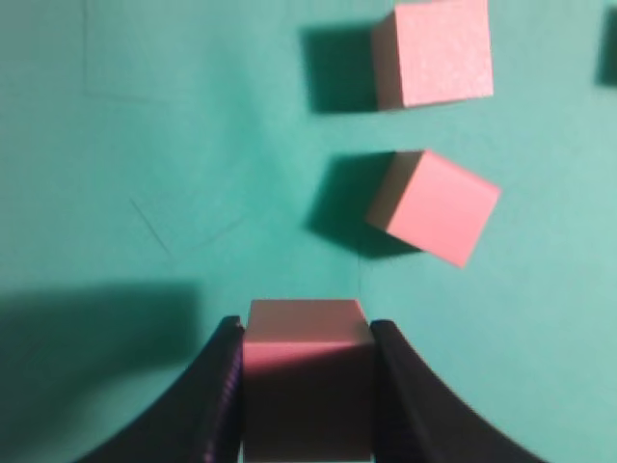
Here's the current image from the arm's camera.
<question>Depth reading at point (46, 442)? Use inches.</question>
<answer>2.7</answer>
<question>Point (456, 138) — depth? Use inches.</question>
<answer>7.3</answer>
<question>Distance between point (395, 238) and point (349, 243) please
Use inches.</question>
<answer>0.7</answer>
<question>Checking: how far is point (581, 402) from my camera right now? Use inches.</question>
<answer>8.1</answer>
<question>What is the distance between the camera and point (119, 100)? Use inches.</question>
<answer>6.6</answer>
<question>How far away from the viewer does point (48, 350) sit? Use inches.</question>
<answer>6.9</answer>
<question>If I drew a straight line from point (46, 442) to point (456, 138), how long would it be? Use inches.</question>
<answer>6.4</answer>
